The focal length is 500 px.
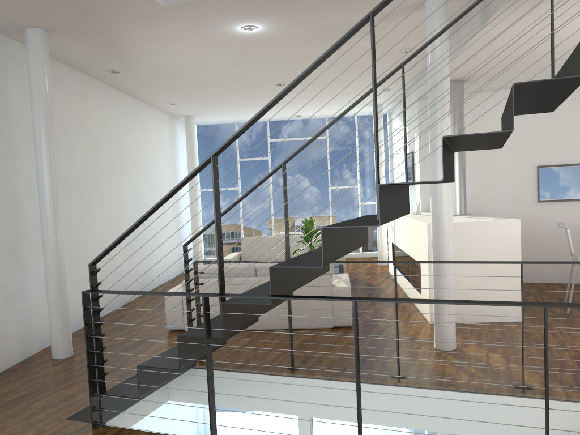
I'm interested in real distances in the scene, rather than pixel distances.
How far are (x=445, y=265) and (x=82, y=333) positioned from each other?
3.14m

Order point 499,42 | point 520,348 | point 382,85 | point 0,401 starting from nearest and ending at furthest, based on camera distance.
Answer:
point 0,401, point 520,348, point 499,42, point 382,85

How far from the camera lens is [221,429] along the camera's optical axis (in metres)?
8.33

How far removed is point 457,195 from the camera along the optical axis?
511cm

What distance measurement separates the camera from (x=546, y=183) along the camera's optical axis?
567cm

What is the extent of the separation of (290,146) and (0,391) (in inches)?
246

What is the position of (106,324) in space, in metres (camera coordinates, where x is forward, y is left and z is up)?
(4.72, 1.72, -0.88)

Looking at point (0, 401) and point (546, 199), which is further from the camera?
point (546, 199)

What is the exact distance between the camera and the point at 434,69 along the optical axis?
338cm

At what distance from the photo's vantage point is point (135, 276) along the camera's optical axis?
5.93m

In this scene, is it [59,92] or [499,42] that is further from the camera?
[59,92]

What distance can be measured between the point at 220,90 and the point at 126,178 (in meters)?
1.50

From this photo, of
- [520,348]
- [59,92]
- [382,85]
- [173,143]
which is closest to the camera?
[520,348]

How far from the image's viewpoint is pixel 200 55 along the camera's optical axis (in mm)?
4463

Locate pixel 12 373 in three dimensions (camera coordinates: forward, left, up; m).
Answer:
(3.46, 1.91, -0.98)

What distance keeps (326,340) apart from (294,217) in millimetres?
4918

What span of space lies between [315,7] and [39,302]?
121 inches

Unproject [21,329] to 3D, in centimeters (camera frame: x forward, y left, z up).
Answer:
(375, 200, -74)

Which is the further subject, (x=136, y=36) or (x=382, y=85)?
(x=382, y=85)

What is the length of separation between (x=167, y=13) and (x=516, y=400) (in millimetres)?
3247

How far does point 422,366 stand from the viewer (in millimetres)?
3210

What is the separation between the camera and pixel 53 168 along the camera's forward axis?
12.0ft

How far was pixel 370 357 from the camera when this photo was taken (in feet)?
11.3
